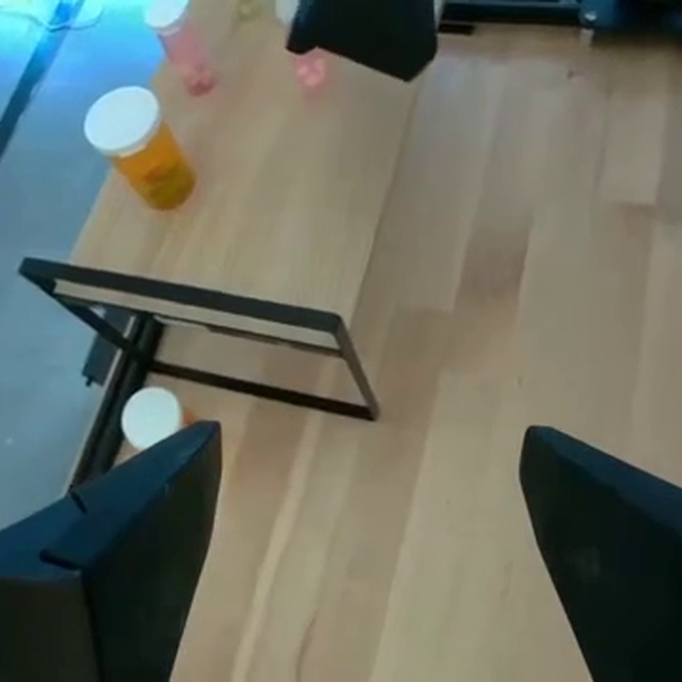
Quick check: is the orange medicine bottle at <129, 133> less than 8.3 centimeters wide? yes
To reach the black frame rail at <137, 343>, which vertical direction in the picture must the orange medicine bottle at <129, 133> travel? down
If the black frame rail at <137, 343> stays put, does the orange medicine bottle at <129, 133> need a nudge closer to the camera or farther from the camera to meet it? farther
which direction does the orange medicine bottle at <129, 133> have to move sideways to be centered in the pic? right
